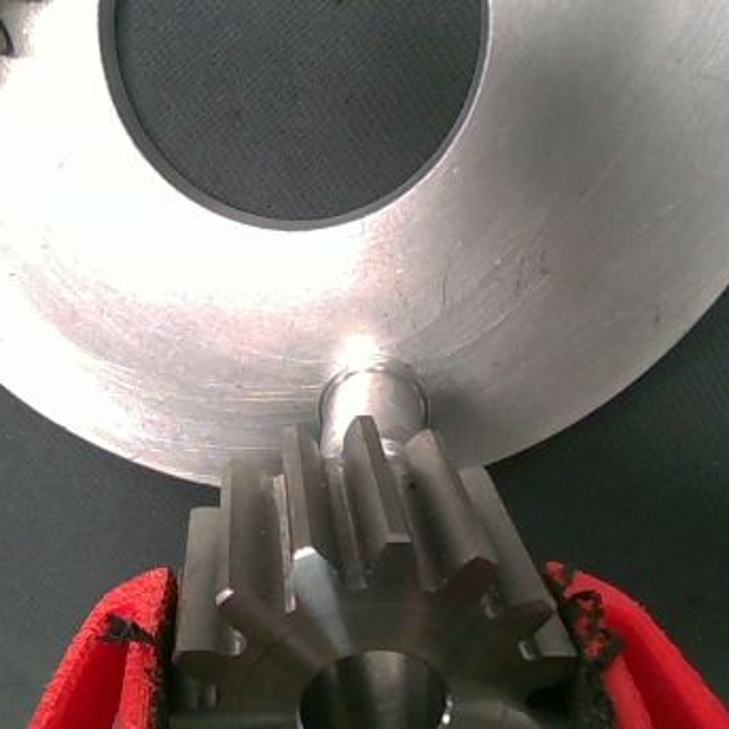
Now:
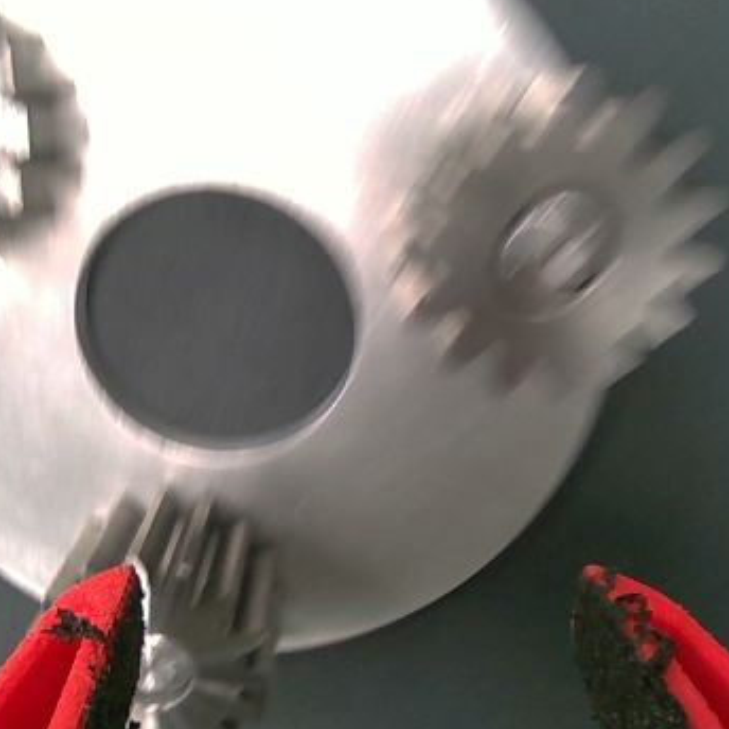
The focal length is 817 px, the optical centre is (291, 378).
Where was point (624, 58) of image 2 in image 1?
out of view
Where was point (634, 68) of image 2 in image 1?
out of view
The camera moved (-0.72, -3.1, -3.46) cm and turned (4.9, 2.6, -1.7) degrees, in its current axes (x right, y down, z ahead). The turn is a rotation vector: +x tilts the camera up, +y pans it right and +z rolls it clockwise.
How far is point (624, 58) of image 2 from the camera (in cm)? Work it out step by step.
In image 1: out of view, so can't triangulate
Estimated depth ~ 13.1 cm
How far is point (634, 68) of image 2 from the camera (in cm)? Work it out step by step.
In image 1: out of view, so can't triangulate
Estimated depth ~ 13.1 cm
